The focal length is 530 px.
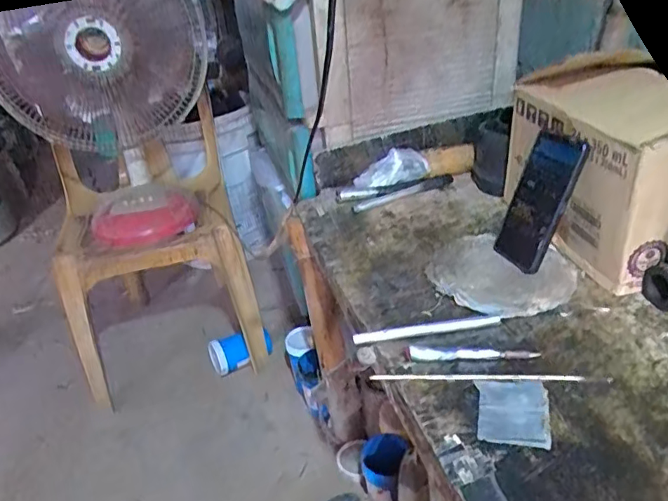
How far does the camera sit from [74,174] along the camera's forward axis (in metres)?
1.284

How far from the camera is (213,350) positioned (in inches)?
50.47

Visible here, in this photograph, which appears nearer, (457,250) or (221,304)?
(457,250)

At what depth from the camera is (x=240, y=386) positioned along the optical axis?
4.303 ft

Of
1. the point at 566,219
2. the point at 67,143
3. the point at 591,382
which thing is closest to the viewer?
the point at 591,382

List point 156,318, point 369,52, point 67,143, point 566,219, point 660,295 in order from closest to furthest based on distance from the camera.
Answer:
1. point 660,295
2. point 566,219
3. point 369,52
4. point 67,143
5. point 156,318

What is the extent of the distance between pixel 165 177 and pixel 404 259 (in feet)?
2.779

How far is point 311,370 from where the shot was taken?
1145mm

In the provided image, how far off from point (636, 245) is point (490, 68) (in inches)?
18.81

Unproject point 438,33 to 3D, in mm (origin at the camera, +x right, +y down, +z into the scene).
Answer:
(174, -363, 892)

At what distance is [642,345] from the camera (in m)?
0.545

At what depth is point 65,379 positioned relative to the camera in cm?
136.1

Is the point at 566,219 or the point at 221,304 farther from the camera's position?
the point at 221,304

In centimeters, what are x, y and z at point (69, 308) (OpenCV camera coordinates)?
(-59.5, 13.0, 120.2)

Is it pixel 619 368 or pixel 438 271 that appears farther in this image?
pixel 438 271

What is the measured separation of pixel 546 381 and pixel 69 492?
1.014 meters

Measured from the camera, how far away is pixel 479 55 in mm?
925

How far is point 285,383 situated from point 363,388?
0.824ft

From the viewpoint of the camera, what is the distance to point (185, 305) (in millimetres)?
1620

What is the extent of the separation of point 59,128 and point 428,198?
0.796 metres

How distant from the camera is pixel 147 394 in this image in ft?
4.185

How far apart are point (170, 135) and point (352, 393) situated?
2.848 feet

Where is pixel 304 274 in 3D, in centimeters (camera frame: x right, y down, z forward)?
(-5.2, 4.3, 94.7)
